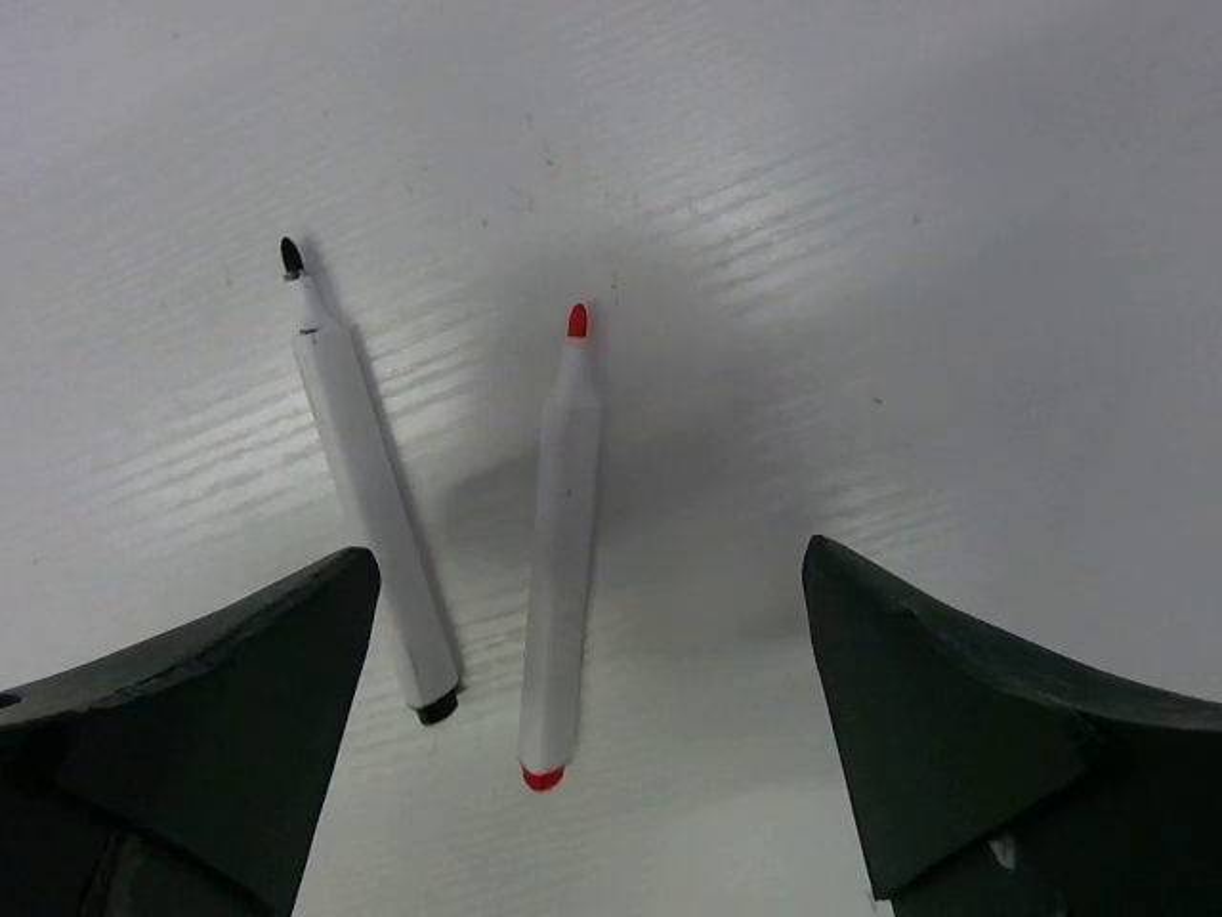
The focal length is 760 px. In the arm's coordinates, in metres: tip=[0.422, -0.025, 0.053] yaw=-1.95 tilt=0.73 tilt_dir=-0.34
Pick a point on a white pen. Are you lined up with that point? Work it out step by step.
White pen: at (325, 348)
Going straight down, the gripper lands at: (596, 534)
Error right in the image ≈ -0.057 m
Error up in the image ≈ 0.043 m
Image right, in the arm's axes = (cos(yaw), sin(yaw)) = (cos(-1.95), sin(-1.95)) = (-0.370, -0.929)
Image up, in the arm's axes = (-sin(yaw), cos(yaw)) = (0.929, -0.370)
Move = error right × image right + error up × image up = -0.057 × (-0.370, -0.929) + 0.043 × (0.929, -0.370) = (0.061, 0.037) m
Goal = tip + move = (0.422, -0.025) + (0.061, 0.037) = (0.483, 0.012) m
Length of the move = √(0.061² + 0.037²) = 0.071 m
Lined up (within 0.02 m)? 0.071 ≥ 0.02, so no
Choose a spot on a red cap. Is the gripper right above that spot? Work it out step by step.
Red cap: at (541, 782)
Going straight down, the gripper lands at: (596, 534)
Error right in the image ≈ -0.015 m
Error up in the image ≈ -0.063 m
Image right, in the arm's axes = (cos(yaw), sin(yaw)) = (cos(-1.95), sin(-1.95)) = (-0.370, -0.929)
Image up, in the arm's axes = (-sin(yaw), cos(yaw)) = (0.929, -0.370)
Move = error right × image right + error up × image up = -0.015 × (-0.370, -0.929) + (-0.063) × (0.929, -0.370) = (-0.053, 0.037) m
Goal = tip + move = (0.422, -0.025) + (-0.053, 0.037) = (0.369, 0.012) m
Length of the move = √((-0.053)² + 0.037²) = 0.065 m
Lined up (within 0.02 m)? 0.065 ≥ 0.02, so no
